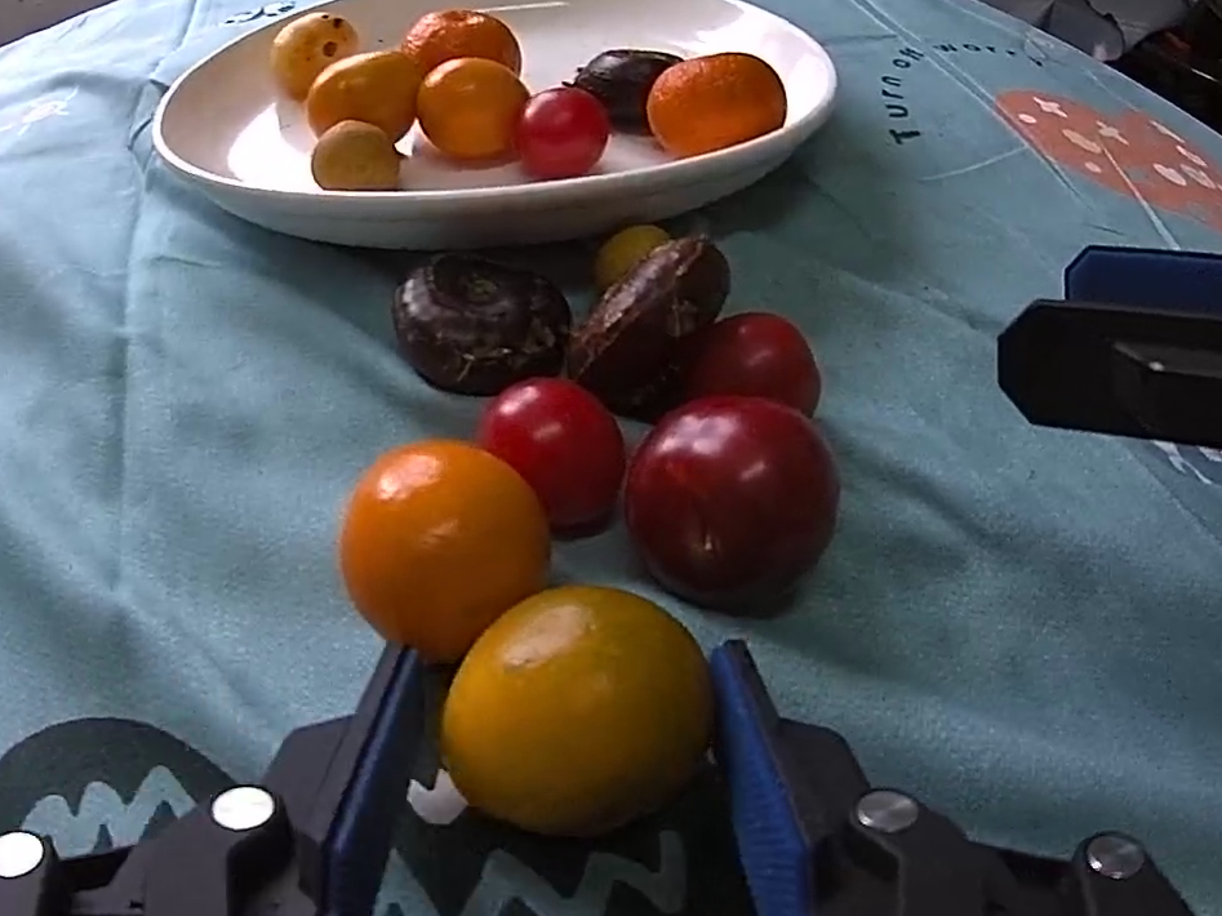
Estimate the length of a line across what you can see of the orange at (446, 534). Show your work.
Real size ≈ 3.6 cm
Endpoints: (357, 609), (520, 474)
Size in pixels = √((520 - 357)² + (609 - 474)²) = 212 px
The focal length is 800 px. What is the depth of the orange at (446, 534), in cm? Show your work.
Distance = focal length × real size / size in pixels = 800 × 3.6 / 212 = 13.6 cm
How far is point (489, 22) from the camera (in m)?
0.264
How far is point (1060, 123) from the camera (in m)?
0.282
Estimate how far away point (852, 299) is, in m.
0.203
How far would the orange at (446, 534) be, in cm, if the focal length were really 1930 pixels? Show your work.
Distance = focal length × real size / size in pixels = 1930 × 3.6 / 212 = 32.8 cm
